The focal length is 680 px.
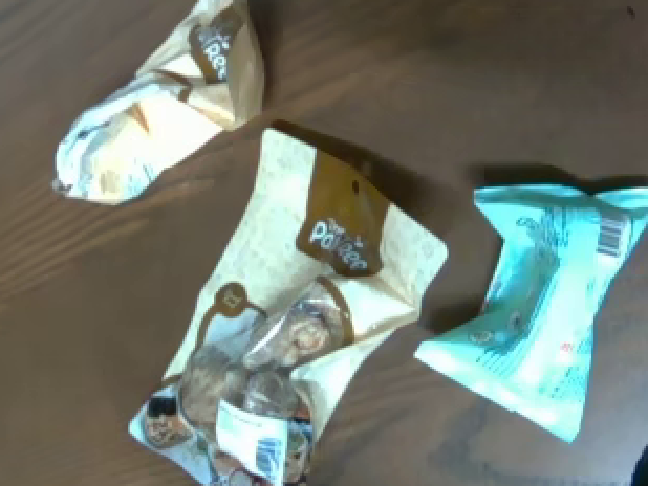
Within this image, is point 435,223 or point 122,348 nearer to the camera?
point 435,223

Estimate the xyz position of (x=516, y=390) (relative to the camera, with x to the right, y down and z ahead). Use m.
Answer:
(0.093, 0.073, 0.354)

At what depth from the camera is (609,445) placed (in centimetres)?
36.8

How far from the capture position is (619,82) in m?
0.374

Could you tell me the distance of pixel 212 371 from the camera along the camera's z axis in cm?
42.5

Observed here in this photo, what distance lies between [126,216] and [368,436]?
0.752ft

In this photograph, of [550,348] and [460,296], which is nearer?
[550,348]

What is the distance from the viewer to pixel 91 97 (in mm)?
505

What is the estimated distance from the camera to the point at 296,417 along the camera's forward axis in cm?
39.0

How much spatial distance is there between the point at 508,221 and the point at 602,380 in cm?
9.5

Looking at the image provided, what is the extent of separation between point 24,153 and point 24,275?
100 mm

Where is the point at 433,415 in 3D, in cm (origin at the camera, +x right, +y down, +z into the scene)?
(6.0, 9.9, 40.1)

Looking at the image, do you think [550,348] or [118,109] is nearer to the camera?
[550,348]

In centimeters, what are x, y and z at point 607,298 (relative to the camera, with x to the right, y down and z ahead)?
(14.2, 2.8, 37.2)

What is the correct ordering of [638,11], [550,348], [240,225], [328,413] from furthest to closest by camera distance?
[240,225], [328,413], [638,11], [550,348]

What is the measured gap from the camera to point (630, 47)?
1.226 ft

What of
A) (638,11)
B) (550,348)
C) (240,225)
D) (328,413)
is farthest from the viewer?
(240,225)

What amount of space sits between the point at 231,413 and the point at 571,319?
0.187 meters

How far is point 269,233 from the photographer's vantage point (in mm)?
439

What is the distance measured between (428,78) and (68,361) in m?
0.330

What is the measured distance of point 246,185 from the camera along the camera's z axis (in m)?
0.451

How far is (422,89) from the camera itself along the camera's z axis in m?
0.411

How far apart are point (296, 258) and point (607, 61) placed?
199 millimetres
